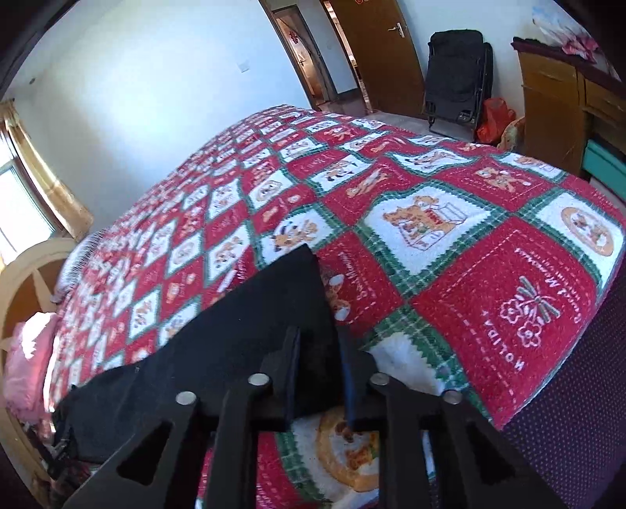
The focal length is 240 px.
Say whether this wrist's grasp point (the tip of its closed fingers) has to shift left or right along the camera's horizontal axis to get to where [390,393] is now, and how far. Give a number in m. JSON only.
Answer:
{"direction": "right", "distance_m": 0.023}

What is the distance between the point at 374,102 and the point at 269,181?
282.5 cm

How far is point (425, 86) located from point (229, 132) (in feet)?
5.056

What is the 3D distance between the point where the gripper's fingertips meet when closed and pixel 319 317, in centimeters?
1.2

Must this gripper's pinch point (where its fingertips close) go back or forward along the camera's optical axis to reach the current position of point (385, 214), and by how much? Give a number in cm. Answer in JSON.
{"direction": "forward", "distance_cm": 3.8}

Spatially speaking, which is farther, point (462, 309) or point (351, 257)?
point (351, 257)

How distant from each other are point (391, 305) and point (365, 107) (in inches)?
160.58

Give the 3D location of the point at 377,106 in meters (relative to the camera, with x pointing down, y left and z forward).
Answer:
(-1.978, -0.757, 2.363)

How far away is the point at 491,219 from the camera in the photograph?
4.73 inches

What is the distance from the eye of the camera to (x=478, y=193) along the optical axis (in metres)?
0.144

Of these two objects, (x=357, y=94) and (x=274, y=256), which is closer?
(x=274, y=256)

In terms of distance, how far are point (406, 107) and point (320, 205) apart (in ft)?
8.174

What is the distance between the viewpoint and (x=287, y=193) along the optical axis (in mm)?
345

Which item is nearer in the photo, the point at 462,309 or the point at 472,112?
the point at 462,309

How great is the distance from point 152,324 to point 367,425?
356mm

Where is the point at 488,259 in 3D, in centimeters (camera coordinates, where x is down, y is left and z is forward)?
(-0.5, -9.2, 10.3)

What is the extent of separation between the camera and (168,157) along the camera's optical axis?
6.119ft

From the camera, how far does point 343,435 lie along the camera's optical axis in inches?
3.41

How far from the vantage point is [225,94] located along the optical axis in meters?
1.720

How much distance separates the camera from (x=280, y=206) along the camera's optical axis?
1.035 ft

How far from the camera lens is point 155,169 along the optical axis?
1877 mm

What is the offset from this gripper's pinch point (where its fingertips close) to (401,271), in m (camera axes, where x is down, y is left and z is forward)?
(-0.035, -0.047, 0.001)

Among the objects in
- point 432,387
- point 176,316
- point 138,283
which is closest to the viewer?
point 432,387

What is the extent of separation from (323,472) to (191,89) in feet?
8.441

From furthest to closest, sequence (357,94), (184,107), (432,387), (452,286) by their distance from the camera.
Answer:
(357,94) → (184,107) → (452,286) → (432,387)

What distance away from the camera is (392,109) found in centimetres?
217.1

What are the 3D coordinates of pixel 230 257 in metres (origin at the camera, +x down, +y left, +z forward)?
(-0.015, 0.112, 0.304)
